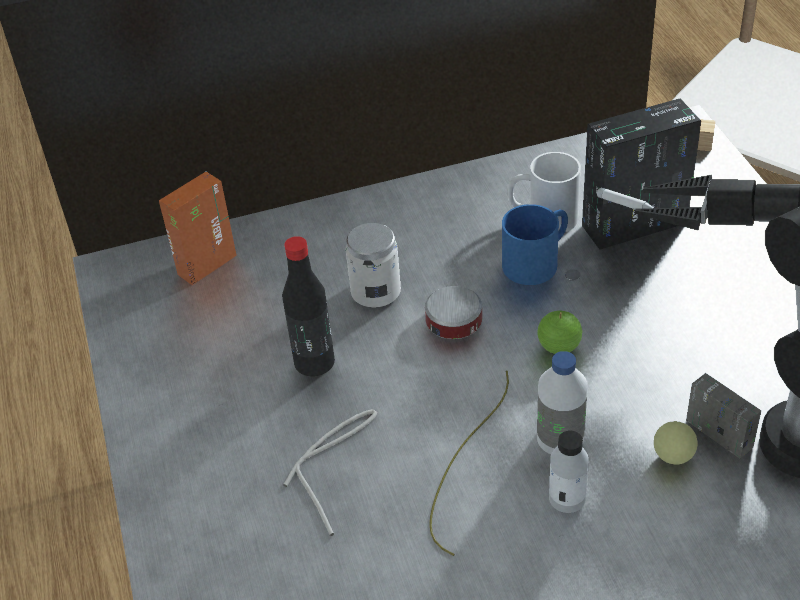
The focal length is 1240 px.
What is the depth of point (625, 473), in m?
1.634
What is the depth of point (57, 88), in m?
2.042
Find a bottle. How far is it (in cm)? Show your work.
Pixel: (306, 313)
Edge pixels: (284, 309), (326, 302)
Apparent size = sqrt((326 - 284)^2 + (309 - 302)^2) = 43 px
Physical size ≈ 5.9 cm
Distance = focal length * physical size / apparent size = 1240 * 5.9 / 43 = 170.1 cm
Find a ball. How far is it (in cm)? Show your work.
Pixel: (675, 442)
Edge pixels: (653, 442), (697, 442)
Apparent size = 697 - 653 = 44 px
Physical size ≈ 5.6 cm
Distance = focal length * physical size / apparent size = 1240 * 5.6 / 44 = 157.8 cm
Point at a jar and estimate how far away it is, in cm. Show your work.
Pixel: (373, 265)
Edge pixels: (369, 223), (376, 306)
Apparent size = sqrt((376 - 369)^2 + (306 - 223)^2) = 83 px
Physical size ≈ 12.8 cm
Distance = focal length * physical size / apparent size = 1240 * 12.8 / 83 = 191.2 cm
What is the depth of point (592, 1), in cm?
224.9
